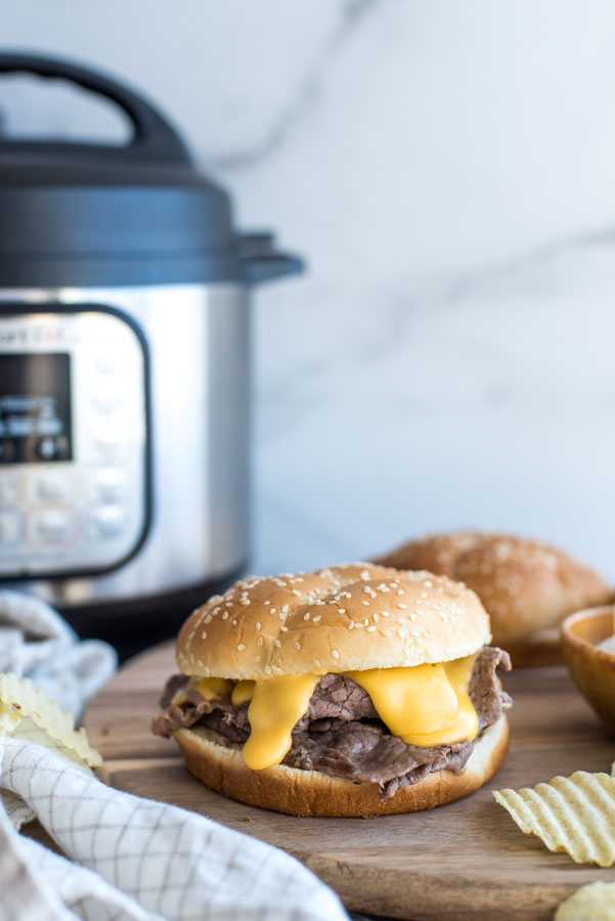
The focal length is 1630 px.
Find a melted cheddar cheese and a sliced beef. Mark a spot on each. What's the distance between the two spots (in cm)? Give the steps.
Melted cheddar cheese: pixel (389, 693), depth ≈ 57.0 cm
Sliced beef: pixel (345, 730), depth ≈ 57.6 cm
Gap across the image ≈ 2.1 cm
Depth gap = 57.6 - 57.0 = 0.6 cm
Straight-line distance = √(gap across the image² + depth gap²) = √(2.1² + 0.6²) = 2.2 cm
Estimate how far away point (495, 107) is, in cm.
85.9
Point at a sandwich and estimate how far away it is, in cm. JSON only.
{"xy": [340, 692], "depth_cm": 57.4}
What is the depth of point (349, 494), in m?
0.90
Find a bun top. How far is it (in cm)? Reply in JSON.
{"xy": [331, 624], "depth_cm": 57.1}
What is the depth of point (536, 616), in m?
0.73
